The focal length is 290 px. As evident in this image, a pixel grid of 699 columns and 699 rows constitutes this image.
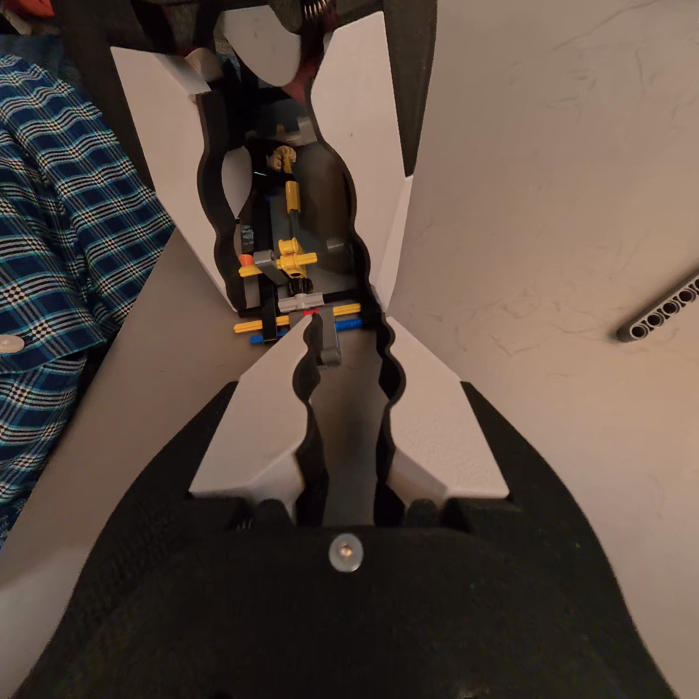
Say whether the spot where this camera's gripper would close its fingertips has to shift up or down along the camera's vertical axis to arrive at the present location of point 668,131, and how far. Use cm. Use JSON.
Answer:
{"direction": "up", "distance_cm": 9.1}

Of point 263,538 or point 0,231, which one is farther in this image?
point 0,231

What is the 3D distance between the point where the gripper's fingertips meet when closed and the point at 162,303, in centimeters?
12.0

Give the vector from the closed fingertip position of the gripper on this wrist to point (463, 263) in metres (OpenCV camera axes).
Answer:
(0.059, -0.030, 0.000)

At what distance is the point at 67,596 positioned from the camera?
0.540ft

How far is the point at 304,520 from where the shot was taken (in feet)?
0.486

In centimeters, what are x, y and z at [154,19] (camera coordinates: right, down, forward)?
(-5.7, -9.7, 8.6)

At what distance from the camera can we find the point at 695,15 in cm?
14.7

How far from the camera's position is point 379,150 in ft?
0.318

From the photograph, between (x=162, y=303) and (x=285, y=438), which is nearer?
(x=285, y=438)

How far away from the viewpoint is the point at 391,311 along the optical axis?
0.156 metres

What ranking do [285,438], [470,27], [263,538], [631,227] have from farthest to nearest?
[470,27] > [631,227] > [285,438] > [263,538]

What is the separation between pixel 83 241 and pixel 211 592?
0.249m

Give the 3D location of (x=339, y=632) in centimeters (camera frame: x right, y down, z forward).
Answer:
(-0.1, 4.0, 4.1)

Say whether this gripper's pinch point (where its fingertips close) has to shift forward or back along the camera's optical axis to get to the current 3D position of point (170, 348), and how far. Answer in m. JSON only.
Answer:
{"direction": "forward", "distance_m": 0.023}

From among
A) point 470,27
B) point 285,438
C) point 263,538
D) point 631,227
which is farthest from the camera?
point 470,27

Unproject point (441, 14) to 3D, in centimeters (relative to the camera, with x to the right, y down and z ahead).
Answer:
(5.5, -19.8, 17.4)

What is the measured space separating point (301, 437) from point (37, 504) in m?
0.215

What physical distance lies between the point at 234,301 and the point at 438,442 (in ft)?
0.398

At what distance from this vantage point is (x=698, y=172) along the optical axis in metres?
0.138

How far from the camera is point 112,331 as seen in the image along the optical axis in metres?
0.201

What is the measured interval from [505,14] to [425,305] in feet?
0.574

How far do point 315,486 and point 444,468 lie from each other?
100mm

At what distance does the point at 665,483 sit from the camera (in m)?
0.124

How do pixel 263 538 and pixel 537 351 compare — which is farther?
pixel 537 351

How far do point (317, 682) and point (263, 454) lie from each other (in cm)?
4.0

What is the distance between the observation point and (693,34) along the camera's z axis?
0.146m
